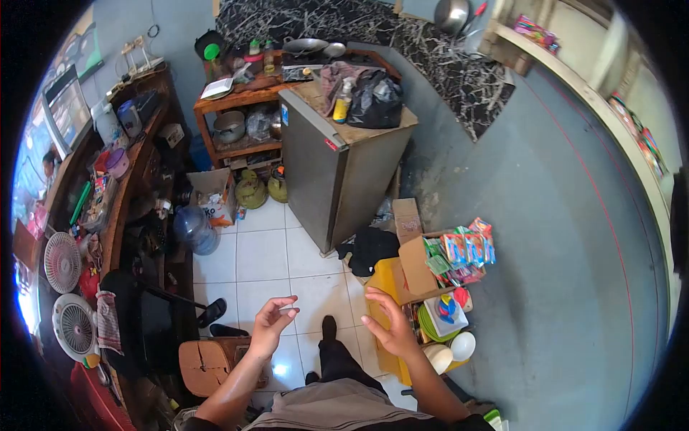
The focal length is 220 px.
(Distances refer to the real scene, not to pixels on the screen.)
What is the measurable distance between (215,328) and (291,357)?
58.2 cm

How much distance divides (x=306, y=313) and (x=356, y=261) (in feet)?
1.687

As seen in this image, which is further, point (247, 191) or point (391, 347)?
point (247, 191)

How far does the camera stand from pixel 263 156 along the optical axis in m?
1.603

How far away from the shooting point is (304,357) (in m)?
1.264

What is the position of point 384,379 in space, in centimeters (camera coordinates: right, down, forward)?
(24.4, 111.4, 126.4)

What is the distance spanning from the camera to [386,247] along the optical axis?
1.672 m

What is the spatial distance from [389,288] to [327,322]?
0.578 metres

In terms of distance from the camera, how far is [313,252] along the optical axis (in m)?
1.695

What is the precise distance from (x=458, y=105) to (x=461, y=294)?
1.020 m

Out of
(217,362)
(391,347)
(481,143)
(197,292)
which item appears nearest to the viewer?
(391,347)

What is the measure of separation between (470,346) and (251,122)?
200.2 cm

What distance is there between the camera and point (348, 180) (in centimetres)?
97.8

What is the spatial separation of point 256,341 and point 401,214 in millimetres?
1279

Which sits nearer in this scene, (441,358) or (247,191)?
(441,358)

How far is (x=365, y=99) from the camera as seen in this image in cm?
69.1

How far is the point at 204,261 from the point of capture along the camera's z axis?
1.477m

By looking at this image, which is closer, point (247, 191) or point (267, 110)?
point (267, 110)

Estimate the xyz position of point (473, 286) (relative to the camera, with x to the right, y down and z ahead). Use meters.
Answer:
(0.660, 0.344, 1.014)

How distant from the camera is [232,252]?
1.570 m

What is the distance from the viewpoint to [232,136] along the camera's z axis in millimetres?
1396

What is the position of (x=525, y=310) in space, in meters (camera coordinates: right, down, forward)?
(0.757, 0.379, 0.671)

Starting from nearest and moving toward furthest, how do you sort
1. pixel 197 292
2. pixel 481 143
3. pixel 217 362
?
pixel 217 362 < pixel 481 143 < pixel 197 292
